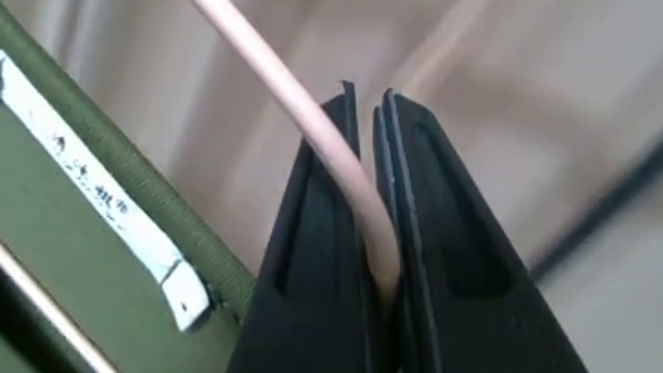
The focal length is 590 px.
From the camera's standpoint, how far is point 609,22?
56.0cm

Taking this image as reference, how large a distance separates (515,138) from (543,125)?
0.109ft

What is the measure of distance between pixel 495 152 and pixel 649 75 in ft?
0.579

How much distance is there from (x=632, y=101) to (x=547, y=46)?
0.355ft

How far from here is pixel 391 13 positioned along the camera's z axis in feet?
1.967

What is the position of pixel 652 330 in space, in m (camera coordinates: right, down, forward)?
(0.430, 0.190, 0.803)

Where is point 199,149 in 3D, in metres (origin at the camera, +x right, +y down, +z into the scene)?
(-0.178, -0.051, 0.807)

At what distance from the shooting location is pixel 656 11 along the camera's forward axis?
21.36 inches

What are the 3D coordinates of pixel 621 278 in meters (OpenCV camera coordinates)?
(0.367, 0.116, 0.757)

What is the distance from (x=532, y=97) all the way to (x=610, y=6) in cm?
12.1

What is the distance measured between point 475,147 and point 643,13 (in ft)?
0.732

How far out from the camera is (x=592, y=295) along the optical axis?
0.783 m

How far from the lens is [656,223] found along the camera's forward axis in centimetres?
69.3

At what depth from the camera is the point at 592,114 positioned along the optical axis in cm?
62.4

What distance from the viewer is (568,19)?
56.7 cm

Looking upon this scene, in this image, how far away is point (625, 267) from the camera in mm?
744

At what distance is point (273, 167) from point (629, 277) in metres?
0.472

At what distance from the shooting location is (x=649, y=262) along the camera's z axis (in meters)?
0.730
